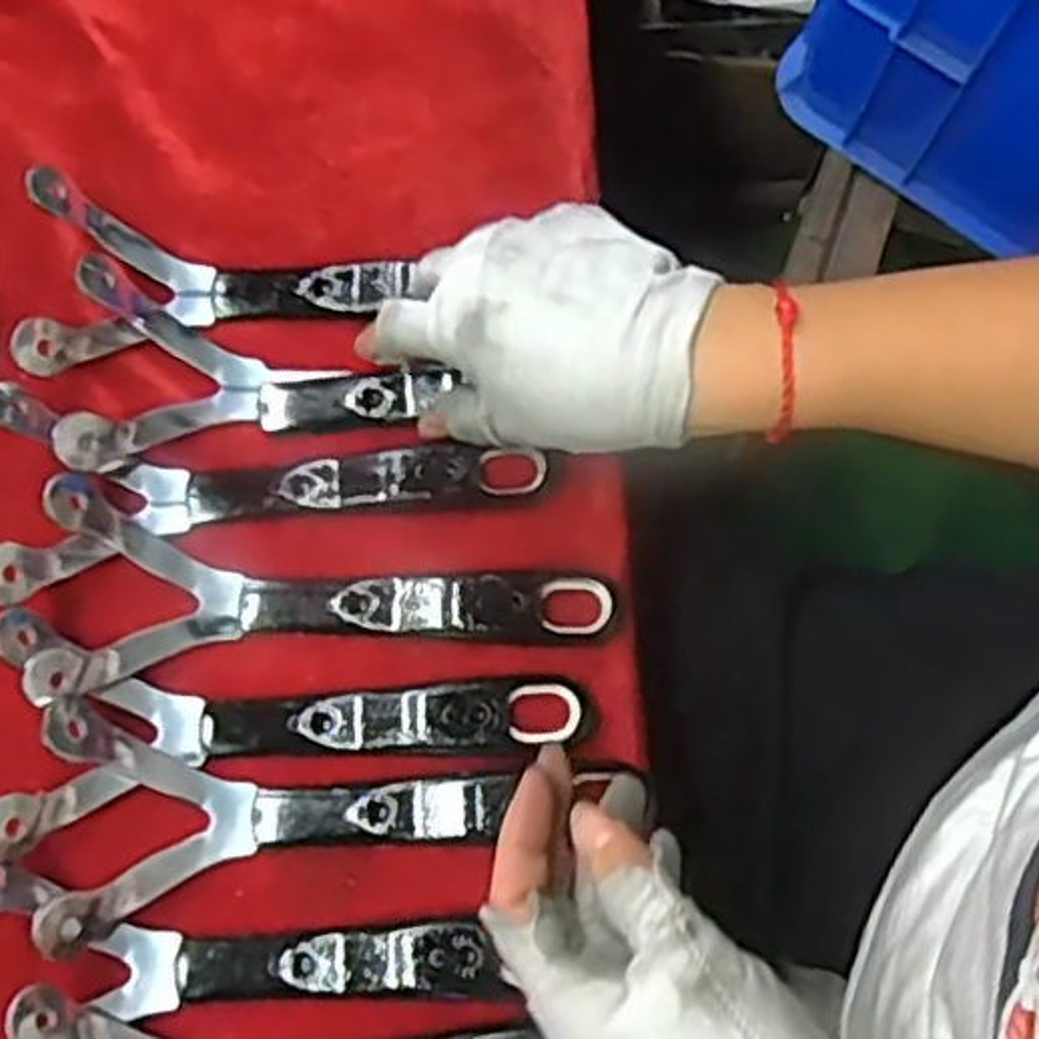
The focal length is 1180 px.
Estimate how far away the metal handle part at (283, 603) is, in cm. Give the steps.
Edges: (22, 666), (616, 599)
Actual span ≈ 23.2 cm
Span in pixels = √((616 - 22)² + (666 - 599)²) = 598 px
Depth = focal length · actual span / span in pixels = 1180 · 23.2 / 598 = 45.8 cm
